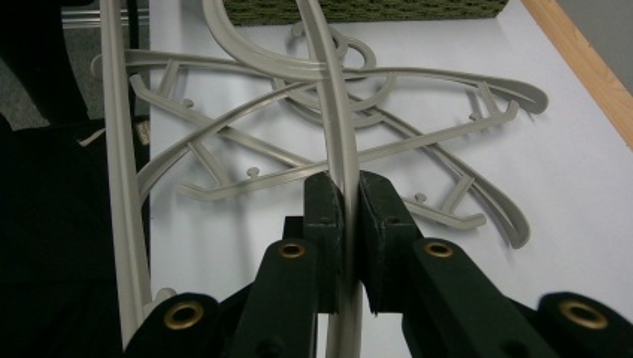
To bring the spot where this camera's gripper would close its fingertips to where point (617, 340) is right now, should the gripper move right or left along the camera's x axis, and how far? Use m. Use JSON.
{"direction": "right", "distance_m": 0.037}

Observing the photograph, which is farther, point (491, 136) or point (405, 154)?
point (491, 136)

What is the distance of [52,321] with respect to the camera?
275 mm

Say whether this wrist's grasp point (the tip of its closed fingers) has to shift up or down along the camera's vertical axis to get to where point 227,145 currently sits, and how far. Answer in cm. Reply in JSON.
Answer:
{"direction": "up", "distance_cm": 3.7}

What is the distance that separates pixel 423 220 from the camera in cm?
28.7

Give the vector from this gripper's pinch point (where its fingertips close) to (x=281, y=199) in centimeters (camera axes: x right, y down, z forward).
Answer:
(-3.8, 1.1, 16.6)

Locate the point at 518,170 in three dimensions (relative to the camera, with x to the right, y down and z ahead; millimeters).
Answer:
(204, -8, 325)

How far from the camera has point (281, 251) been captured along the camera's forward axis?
0.07m

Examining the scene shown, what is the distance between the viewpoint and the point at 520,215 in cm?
27.4

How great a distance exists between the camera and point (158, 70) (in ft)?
1.06

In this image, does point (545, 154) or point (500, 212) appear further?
point (545, 154)

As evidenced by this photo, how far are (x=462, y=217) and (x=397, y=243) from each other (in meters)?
0.24

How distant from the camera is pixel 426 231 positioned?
28.2cm

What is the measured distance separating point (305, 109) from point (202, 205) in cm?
13.0

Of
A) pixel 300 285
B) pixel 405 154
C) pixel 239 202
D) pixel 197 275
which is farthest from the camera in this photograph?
pixel 405 154

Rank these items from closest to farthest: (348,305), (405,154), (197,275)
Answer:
(348,305) → (197,275) → (405,154)

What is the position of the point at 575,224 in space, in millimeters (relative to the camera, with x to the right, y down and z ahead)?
(245, 43, 304)

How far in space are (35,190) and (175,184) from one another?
0.17 meters

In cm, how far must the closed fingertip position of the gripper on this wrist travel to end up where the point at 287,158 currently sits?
17.8

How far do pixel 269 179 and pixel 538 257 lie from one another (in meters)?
0.24

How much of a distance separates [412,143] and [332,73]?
0.20m

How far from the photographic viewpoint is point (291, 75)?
0.12m

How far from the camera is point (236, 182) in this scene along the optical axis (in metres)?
0.26

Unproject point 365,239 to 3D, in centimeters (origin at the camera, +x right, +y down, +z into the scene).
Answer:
(1.4, 1.7, 9.0)

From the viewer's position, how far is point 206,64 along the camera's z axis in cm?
32.8

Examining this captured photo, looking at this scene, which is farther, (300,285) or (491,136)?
(491,136)

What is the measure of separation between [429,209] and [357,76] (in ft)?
0.51
